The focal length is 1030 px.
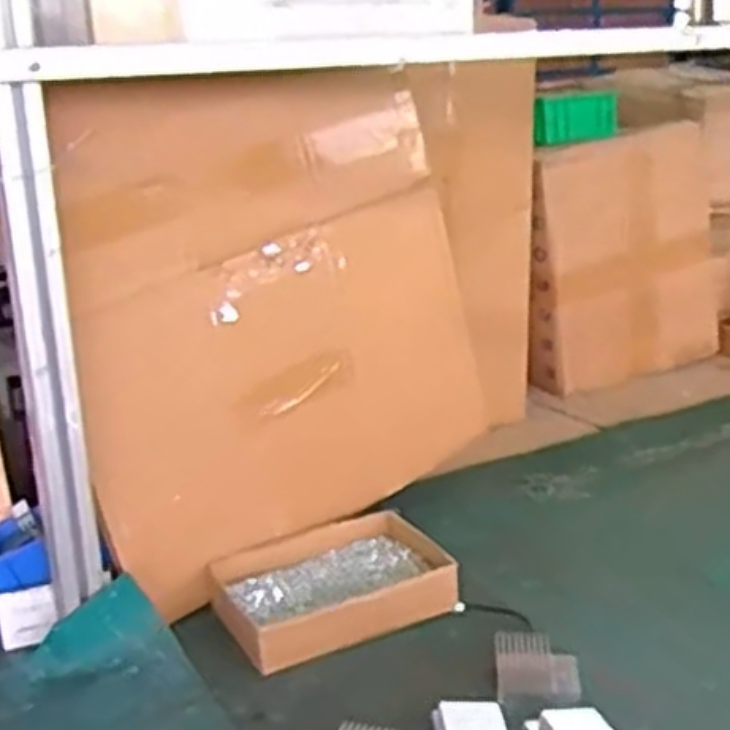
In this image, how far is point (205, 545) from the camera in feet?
3.384

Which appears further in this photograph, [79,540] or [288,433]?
[288,433]

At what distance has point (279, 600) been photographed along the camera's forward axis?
1.014 metres

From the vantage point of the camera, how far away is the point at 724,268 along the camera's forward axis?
186.8 cm

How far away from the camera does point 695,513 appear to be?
47.06 inches

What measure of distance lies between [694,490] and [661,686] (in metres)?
0.440

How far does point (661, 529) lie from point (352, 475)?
35.8 centimetres

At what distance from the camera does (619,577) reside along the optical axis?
1038mm

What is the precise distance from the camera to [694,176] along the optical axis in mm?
1770

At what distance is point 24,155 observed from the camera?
32.87 inches

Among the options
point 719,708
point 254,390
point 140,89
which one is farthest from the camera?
point 254,390

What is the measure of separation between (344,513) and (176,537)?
0.188m

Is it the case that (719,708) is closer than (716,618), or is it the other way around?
(719,708)

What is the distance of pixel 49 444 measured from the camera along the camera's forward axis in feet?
2.981

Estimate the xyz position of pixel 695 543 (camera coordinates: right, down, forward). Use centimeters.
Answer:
(36.6, 19.6, 112.5)

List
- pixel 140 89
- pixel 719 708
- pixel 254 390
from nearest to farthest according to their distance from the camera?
pixel 719 708, pixel 140 89, pixel 254 390

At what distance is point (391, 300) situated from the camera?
1.129 m

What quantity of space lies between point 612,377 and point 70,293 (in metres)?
0.991

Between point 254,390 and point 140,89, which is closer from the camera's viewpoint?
point 140,89

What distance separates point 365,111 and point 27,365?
44.8 cm

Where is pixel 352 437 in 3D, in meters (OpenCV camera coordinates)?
(-0.012, 0.078, 1.111)

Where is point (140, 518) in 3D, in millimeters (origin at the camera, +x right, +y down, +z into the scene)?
(-213, 145, 993)

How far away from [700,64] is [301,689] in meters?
1.545
